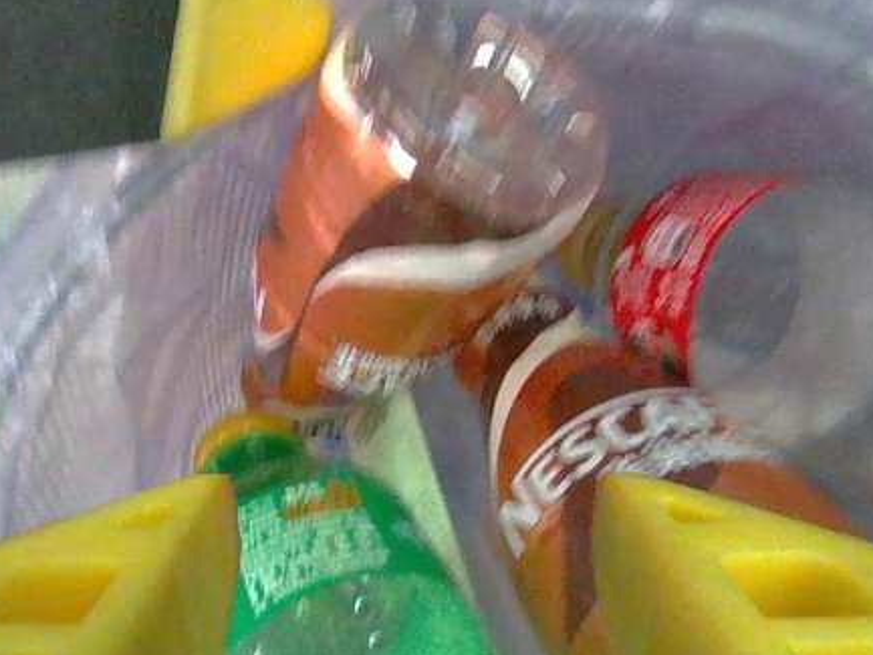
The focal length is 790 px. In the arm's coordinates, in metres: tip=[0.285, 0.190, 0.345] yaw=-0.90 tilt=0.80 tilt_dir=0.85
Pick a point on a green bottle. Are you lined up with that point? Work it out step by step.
Green bottle: pixel (339, 597)
Spot straight below the gripper: (478, 503)
Error right in the picture ≈ -0.022 m
Error up in the picture ≈ -0.015 m
Picture right, in the arm's axes = (cos(yaw), sin(yaw)) = (cos(-0.90), sin(-0.90)) = (0.622, -0.783)
Picture up, in the arm's axes = (-sin(yaw), cos(yaw)) = (0.783, 0.622)
Move = error right × picture right + error up × picture up = -0.022 × (0.622, -0.783) + (-0.015) × (0.783, 0.622) = (-0.025, 0.008) m
New position = tip + move = (0.285, 0.190) + (-0.025, 0.008) = (0.260, 0.198) m
Length of the move = √((-0.025)² + 0.008²) = 0.026 m
Lined up (within 0.02 m)? 0.026 ≥ 0.02, so no
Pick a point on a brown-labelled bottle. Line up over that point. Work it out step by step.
Brown-labelled bottle: pixel (561, 412)
Spot straight below the gripper: (478, 503)
Error right in the picture ≈ 0.017 m
Error up in the picture ≈ 0.017 m
Picture right, in the arm's axes = (cos(yaw), sin(yaw)) = (cos(-0.90), sin(-0.90)) = (0.622, -0.783)
Picture up, in the arm's axes = (-sin(yaw), cos(yaw)) = (0.783, 0.622)
Move = error right × picture right + error up × picture up = 0.017 × (0.622, -0.783) + 0.017 × (0.783, 0.622) = (0.024, -0.003) m
New position = tip + move = (0.285, 0.190) + (0.024, -0.003) = (0.309, 0.187) m
Length of the move = √(0.024² + (-0.003)²) = 0.024 m
Lined up before the move (within 0.02 m)? 0.024 ≥ 0.02, so no
